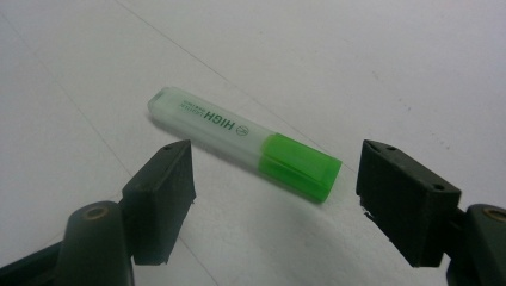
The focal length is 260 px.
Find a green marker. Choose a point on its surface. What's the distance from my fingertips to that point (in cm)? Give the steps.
Where the fingertips would meet: at (272, 162), depth: about 11.2 cm
Green marker: at (290, 162), depth: about 13.6 cm
Ahead = object depth - fingertip depth = 13.6 - 11.2 = 2.4 cm
Right of the fingertips: about 1.1 cm
Down from the fingertips: about 0.2 cm
Straight-line distance = sqrt(ahead^2 + right^2 + down^2) = sqrt(2.4^2 + 1.1^2 + 0.2^2) = 2.6 cm
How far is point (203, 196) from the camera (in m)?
0.140
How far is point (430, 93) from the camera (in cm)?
19.0
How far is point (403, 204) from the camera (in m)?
0.075
